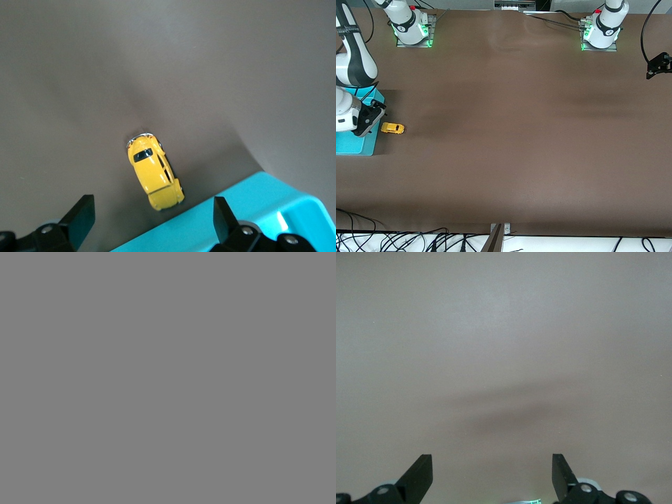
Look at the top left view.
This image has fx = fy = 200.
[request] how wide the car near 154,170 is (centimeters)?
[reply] 4.6 cm.
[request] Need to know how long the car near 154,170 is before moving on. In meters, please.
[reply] 0.107 m.
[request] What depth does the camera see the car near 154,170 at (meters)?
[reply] 0.260 m.
